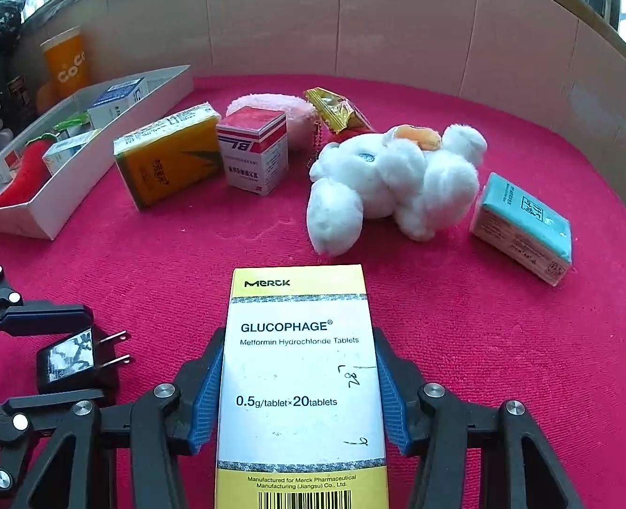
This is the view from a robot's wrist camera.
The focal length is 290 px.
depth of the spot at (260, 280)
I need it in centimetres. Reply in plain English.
Somewhere near 11.9 centimetres.
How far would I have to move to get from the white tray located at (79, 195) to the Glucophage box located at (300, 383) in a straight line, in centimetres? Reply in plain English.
Somewhere around 23.5 centimetres.
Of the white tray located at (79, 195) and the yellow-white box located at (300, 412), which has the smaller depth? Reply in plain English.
The yellow-white box is closest.
